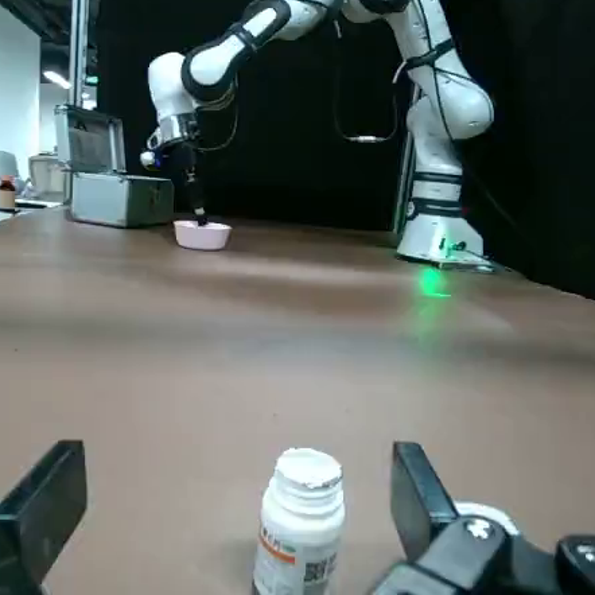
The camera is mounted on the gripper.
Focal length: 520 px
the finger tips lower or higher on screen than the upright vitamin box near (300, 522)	Higher
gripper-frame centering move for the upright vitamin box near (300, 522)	Right by 1.9 centimeters, then down by 4.7 centimeters
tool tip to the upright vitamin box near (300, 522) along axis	3.7 centimeters
